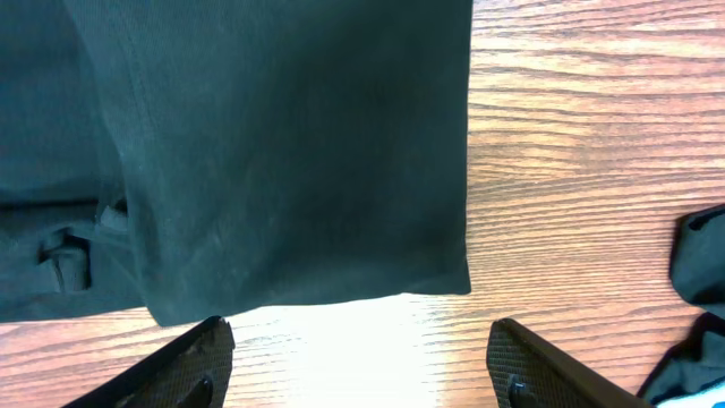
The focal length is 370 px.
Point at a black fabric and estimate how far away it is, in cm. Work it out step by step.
Pixel: (280, 135)
Edges: (74, 162), (465, 162)
Apparent span = 465 - 74 = 391 px
Actual span: about 20.8 cm
Depth = focal length * actual span / apparent span = 370 * 20.8 / 391 = 19.7 cm
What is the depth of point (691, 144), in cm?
19.0
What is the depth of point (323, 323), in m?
0.245
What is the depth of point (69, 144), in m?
0.191
